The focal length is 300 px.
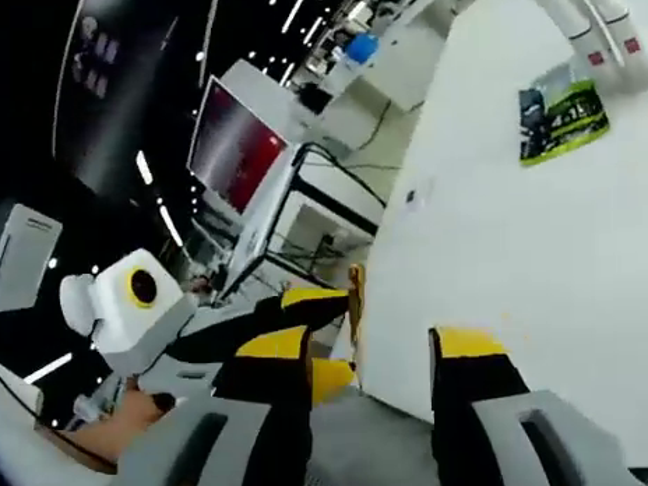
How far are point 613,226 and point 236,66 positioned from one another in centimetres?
529.5

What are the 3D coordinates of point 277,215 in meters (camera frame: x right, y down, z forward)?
(-0.076, -0.043, 0.477)

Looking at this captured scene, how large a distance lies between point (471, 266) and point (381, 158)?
9.403 feet

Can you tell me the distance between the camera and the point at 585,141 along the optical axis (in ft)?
0.625

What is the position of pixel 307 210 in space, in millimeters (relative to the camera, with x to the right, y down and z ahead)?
(-113, -227, 2063)

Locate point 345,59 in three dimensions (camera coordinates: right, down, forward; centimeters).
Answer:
(18.4, -204.1, 284.8)

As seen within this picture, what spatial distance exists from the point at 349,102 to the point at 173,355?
3714 millimetres

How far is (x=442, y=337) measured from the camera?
94mm

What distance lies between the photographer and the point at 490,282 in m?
0.247

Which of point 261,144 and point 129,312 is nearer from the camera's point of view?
point 129,312

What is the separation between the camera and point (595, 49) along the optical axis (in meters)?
0.133

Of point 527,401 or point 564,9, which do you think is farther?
point 564,9

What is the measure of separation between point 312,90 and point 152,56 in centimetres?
331.7

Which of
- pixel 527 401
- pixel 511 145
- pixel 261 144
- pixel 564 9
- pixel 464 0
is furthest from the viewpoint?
pixel 464 0

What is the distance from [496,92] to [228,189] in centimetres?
66.6

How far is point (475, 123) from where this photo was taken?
396 millimetres

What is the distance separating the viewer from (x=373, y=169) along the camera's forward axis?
3.014 metres

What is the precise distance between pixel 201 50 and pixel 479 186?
4198 millimetres

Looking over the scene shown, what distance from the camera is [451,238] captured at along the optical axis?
0.331m

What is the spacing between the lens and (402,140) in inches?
106.67

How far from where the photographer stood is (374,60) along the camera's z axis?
2482 millimetres

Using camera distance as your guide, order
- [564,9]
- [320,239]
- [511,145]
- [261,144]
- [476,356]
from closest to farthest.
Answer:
[476,356]
[564,9]
[511,145]
[261,144]
[320,239]
